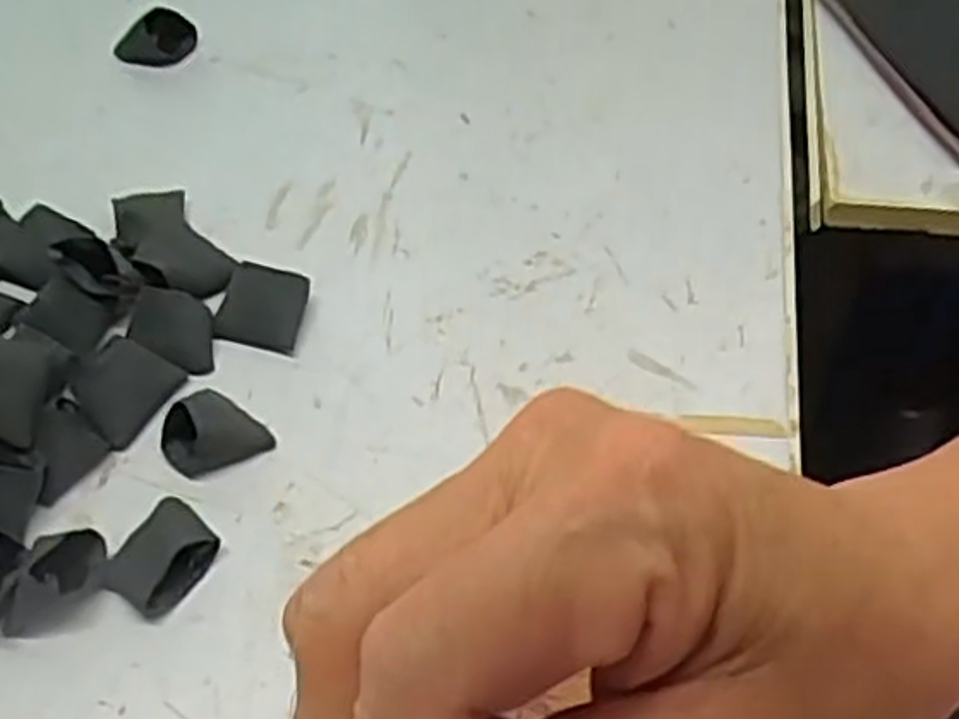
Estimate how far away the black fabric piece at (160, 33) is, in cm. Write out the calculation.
Opposite edges: (115, 43), (197, 43)
Actual size ≈ 4.6 cm
Size in pixels = 197 - 115 = 82 px
Focal length ≈ 1070 px
Depth = focal length × actual size / size in pixels = 1070 × 4.6 / 82 = 60.0 cm
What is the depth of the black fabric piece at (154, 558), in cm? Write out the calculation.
Opposite edges: (197, 514), (122, 598)
Actual size ≈ 4.4 cm
Size in pixels = √((197 - 122)² + (598 - 514)²) = 113 px
Depth = focal length × actual size / size in pixels = 1070 × 4.4 / 113 = 41.7 cm
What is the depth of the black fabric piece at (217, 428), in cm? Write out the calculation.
Opposite edges: (164, 457), (258, 420)
Actual size ≈ 4.2 cm
Size in pixels = √((258 - 164)² + (457 - 420)²) = 101 px
Depth = focal length × actual size / size in pixels = 1070 × 4.2 / 101 = 44.5 cm
